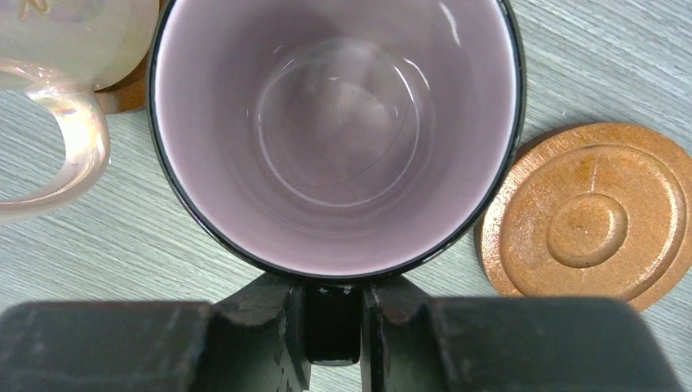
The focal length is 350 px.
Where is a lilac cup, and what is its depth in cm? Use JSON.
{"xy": [334, 131], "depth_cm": 17.0}
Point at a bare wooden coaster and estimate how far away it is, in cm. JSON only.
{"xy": [592, 220], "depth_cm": 18.0}
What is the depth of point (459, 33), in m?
0.098
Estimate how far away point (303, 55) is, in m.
0.153
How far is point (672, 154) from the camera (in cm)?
16.5
